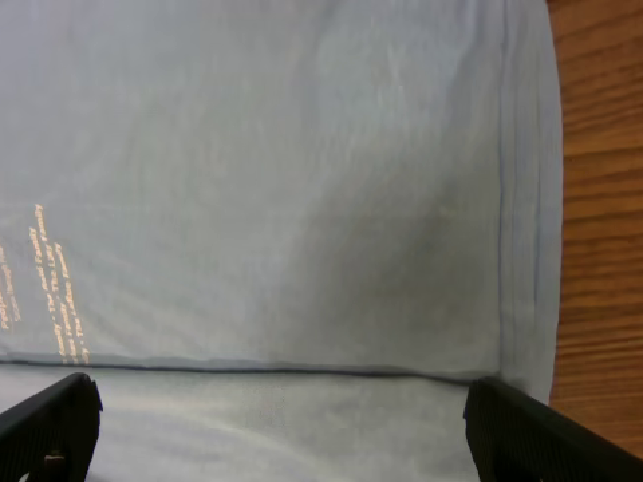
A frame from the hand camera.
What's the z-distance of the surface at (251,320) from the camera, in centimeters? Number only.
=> 23.0
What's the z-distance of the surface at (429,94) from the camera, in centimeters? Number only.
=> 19.1
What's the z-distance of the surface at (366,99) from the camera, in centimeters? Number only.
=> 19.6
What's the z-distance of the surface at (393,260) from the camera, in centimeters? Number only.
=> 20.9
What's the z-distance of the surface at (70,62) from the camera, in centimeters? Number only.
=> 21.7
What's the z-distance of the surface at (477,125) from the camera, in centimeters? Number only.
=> 19.0
